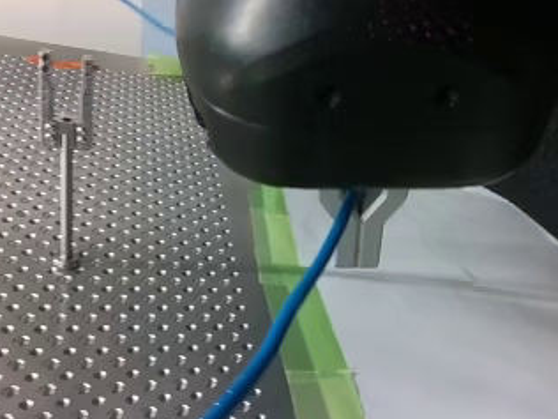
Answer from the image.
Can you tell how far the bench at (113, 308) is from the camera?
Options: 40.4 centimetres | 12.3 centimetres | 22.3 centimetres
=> 40.4 centimetres
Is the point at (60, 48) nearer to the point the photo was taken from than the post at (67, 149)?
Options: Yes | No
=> No
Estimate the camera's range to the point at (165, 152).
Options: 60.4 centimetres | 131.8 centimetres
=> 60.4 centimetres
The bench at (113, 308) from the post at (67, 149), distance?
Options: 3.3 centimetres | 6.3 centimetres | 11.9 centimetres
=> 11.9 centimetres
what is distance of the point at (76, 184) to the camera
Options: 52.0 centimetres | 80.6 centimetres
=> 52.0 centimetres
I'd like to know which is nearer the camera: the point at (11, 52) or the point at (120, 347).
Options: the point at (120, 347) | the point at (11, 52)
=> the point at (120, 347)
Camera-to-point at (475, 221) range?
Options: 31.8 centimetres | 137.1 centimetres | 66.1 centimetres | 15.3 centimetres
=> 66.1 centimetres
